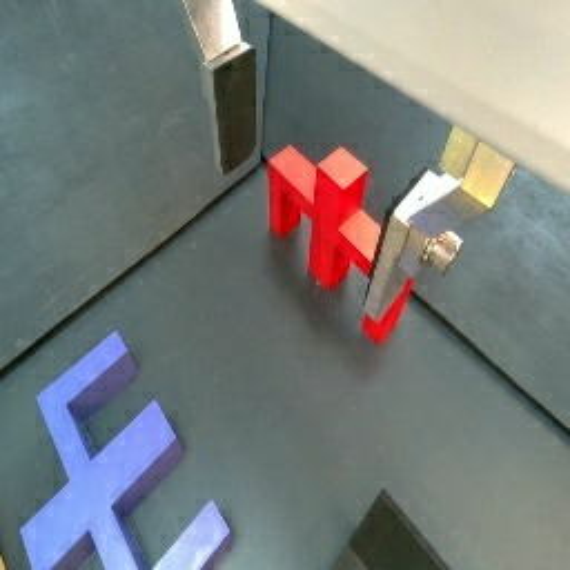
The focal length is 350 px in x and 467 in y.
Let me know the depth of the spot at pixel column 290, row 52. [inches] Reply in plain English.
Looking through the camera, the spot at pixel column 290, row 52 is about 16 inches away.
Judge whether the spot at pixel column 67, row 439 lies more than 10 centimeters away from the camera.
yes
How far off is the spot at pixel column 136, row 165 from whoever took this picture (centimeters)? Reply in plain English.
The spot at pixel column 136, row 165 has a depth from the camera of 35 centimeters.
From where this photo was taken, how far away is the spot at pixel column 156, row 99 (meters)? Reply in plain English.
The depth of the spot at pixel column 156, row 99 is 0.35 meters.
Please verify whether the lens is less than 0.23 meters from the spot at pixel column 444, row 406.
no
